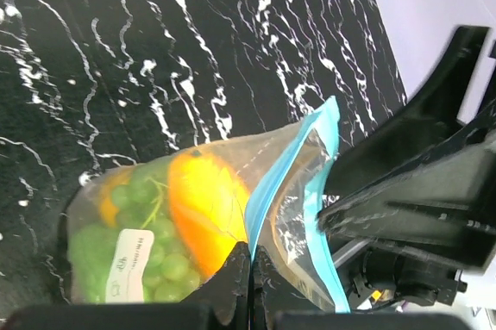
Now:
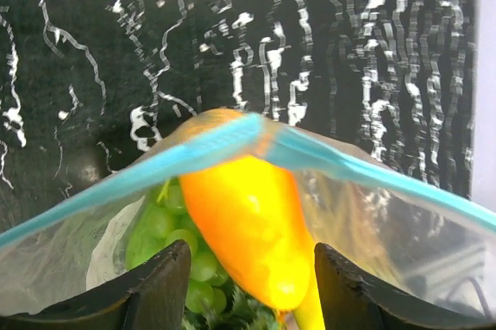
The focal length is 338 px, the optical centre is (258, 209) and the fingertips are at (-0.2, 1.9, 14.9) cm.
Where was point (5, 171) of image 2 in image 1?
out of view
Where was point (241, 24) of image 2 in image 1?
[148, 71]
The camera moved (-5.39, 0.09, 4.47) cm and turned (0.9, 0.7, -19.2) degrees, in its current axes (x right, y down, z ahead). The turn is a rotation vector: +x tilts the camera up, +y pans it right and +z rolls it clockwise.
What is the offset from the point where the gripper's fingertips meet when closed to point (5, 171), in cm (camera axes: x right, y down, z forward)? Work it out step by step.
Same point in image 1: out of view, so can't triangulate
Estimated depth ≈ 23.8 cm
Right of the camera ≈ -18.1 cm
Down from the camera ≈ -2.7 cm
Offset = (right, down, depth) - fingertips = (-18.1, -2.7, 23.8) - (-0.2, 1.9, 14.9) = (-17.9, -4.6, 8.9) cm
Between the fingers? no
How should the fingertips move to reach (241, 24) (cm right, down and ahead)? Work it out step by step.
Same point in image 1: (148, 71)
Lens distortion: small
With the camera's turn undone = (148, 71) rotated by (-0.9, -0.7, 19.2) degrees = (195, 48)
Disparity in x = 195 - 241 = -46 px
Pixels from centre = 195 - 258 = -63 px
Depth = (focal length × move right - pixels from centre × move ahead) / disparity = (338 × (-5.39) - (-63) × 4.47) / (-46) = (-1821.82 - (-281.61)) / (-46) = -1540.21 / (-46) = 33.5 cm
Right of the camera ≈ -1.7 cm
Down from the camera ≈ -18.5 cm
Offset = (right, down, depth) - fingertips = (-1.7, -18.5, 33.5) - (-0.2, 1.9, 14.9) = (-1.5, -20.4, 18.6) cm
Between the fingers? no
